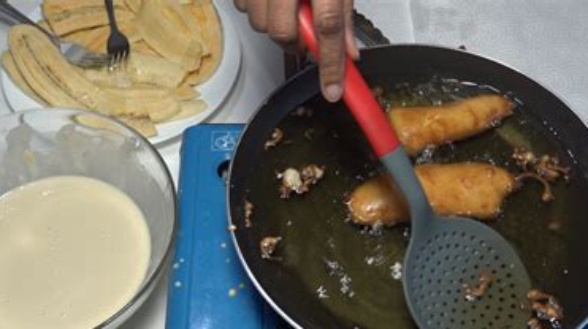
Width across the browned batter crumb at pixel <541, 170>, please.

That'd be about 0.9 inches.

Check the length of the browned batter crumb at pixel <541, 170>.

Looks like 1.8 inches.

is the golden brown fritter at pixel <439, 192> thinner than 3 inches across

yes

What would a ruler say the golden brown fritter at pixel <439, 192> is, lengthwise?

It's about 5.0 inches long.

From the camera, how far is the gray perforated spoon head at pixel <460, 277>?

About 28.9 inches.

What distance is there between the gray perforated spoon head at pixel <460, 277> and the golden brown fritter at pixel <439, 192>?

Close to 3.0 inches.

